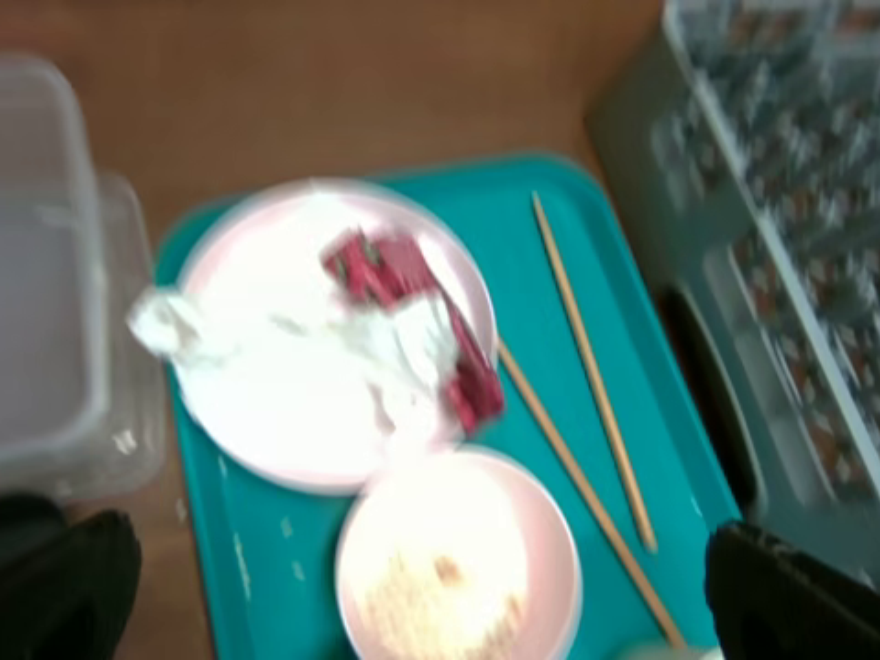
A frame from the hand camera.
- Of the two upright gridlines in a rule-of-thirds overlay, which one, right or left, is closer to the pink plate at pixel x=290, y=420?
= left
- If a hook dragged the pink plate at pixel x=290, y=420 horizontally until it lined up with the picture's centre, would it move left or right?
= right
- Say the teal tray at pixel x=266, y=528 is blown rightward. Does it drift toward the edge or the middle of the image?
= the middle
